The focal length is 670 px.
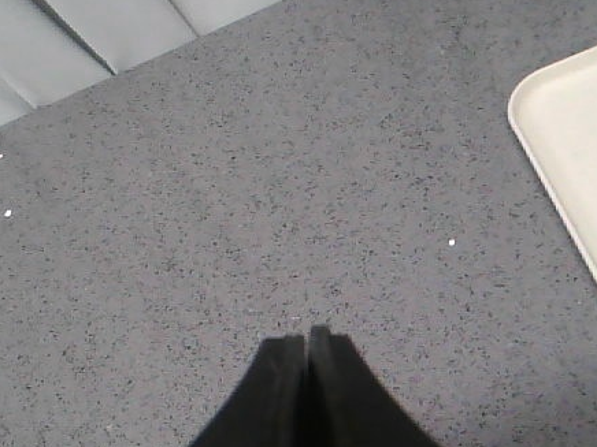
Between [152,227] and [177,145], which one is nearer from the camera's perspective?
[152,227]

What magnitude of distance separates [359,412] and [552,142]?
0.391 m

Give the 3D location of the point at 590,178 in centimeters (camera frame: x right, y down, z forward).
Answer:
(18.2, -2.8, 41.7)

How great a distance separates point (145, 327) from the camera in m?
0.484

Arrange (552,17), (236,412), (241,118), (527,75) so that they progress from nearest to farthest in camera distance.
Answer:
(236,412) < (527,75) < (552,17) < (241,118)

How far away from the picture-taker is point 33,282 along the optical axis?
546 millimetres

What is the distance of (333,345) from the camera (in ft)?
0.372

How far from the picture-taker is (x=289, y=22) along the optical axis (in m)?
0.596

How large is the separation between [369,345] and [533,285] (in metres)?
0.105

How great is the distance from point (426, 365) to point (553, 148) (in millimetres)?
166

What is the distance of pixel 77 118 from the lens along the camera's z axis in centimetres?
63.3

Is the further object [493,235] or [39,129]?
[39,129]

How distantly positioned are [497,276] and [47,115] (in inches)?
18.03

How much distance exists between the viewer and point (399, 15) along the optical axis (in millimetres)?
551

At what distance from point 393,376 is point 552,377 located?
8.9 centimetres

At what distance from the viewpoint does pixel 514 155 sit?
447 millimetres

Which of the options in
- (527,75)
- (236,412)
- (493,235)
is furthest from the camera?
(527,75)

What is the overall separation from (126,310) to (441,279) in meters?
0.232

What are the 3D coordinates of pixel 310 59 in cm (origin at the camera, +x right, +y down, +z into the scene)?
(1.0, -13.7, 56.2)

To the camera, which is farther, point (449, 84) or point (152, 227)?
point (152, 227)

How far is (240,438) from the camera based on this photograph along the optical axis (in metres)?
0.082

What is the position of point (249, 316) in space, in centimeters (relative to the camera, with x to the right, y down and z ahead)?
(-3.3, 6.4, 45.8)

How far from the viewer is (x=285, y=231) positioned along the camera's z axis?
1.583 feet
